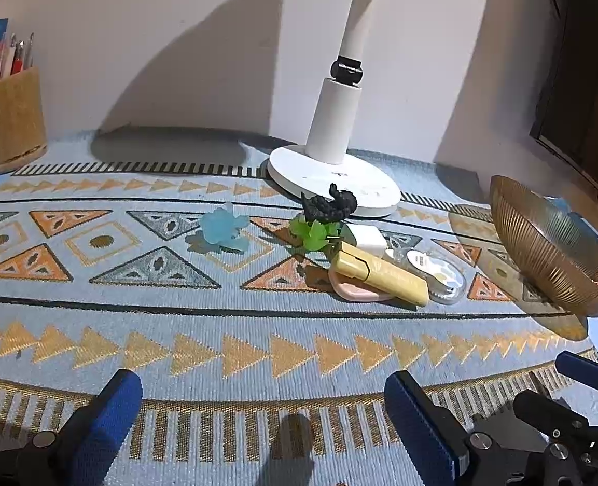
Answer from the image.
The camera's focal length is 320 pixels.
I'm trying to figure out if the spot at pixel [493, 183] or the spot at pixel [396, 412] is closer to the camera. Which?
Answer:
the spot at pixel [396, 412]
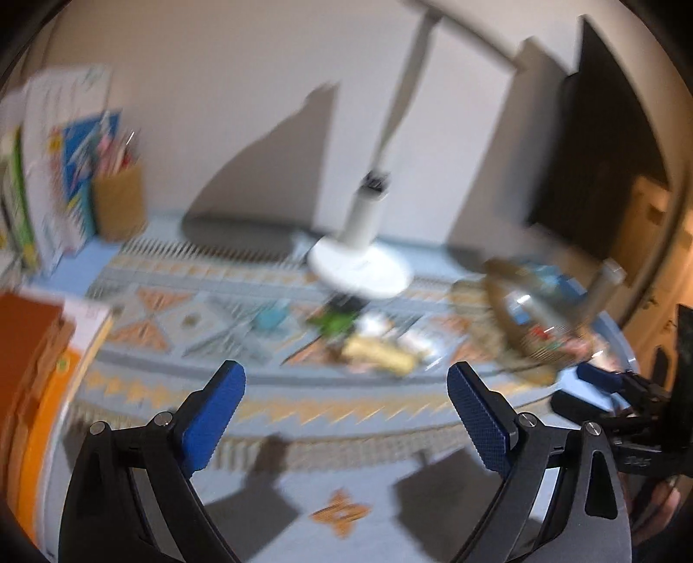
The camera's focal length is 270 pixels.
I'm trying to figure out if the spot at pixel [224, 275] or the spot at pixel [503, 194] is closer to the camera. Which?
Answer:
the spot at pixel [224, 275]
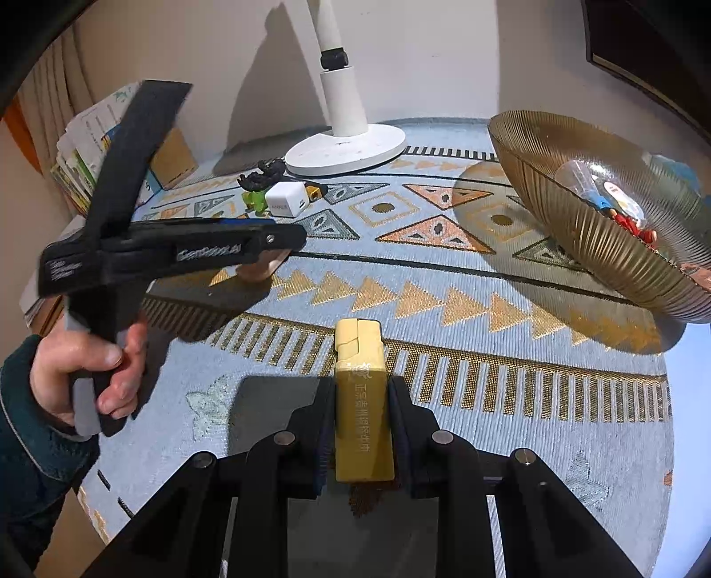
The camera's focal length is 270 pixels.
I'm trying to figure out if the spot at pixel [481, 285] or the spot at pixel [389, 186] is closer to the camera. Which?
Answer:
the spot at pixel [481, 285]
